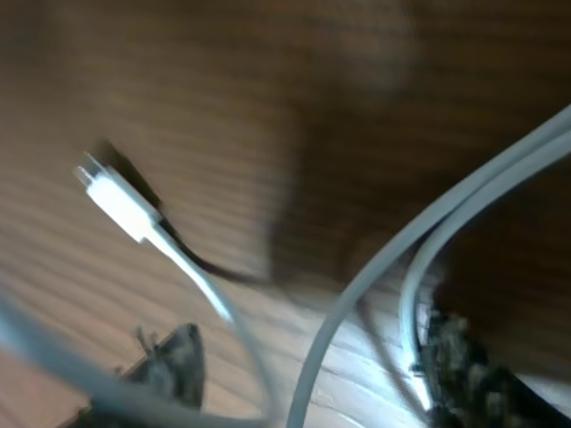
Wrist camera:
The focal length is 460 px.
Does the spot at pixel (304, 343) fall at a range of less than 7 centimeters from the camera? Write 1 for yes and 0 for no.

0

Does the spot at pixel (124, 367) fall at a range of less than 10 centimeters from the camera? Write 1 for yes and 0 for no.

0

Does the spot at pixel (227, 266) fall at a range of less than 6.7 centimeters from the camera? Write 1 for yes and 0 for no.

0

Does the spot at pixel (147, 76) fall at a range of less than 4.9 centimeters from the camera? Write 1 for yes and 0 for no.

0

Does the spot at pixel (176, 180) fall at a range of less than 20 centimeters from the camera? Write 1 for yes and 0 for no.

1

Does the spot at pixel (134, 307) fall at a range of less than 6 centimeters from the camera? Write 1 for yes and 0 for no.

0

